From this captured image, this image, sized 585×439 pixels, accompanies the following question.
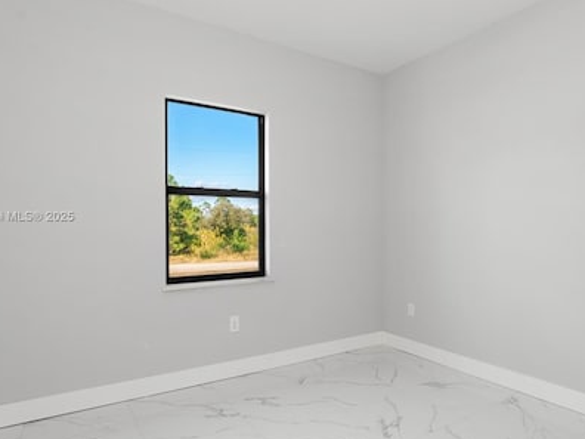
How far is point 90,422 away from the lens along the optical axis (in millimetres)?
2760

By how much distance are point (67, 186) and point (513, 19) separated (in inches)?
122

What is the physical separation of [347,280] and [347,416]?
1.53 m

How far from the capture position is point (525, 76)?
285 centimetres

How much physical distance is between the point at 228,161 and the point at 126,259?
41.1 inches

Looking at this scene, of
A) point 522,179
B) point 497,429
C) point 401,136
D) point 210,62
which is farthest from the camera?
point 401,136

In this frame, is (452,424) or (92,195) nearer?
(452,424)

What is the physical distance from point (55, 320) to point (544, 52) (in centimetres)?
345

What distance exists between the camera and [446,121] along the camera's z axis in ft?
11.5

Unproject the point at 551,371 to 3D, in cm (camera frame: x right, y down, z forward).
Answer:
(165, 97, 266)

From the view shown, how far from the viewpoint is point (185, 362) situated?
3.28 meters

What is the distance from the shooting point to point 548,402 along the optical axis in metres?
2.64

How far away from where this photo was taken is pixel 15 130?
2.81 meters

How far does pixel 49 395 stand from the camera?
2.86m

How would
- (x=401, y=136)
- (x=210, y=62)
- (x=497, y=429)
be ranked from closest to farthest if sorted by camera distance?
(x=497, y=429) < (x=210, y=62) < (x=401, y=136)

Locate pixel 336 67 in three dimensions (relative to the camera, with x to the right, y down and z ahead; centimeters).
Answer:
(40, -135, 397)

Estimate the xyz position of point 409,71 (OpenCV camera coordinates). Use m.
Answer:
(1.05, -1.32, 3.89)

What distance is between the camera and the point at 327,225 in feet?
12.8

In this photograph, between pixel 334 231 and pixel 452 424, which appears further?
pixel 334 231

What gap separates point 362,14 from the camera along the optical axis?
308 cm

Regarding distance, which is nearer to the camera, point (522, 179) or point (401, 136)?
point (522, 179)

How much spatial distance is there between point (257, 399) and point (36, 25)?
260 cm

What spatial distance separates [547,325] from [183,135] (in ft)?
9.32
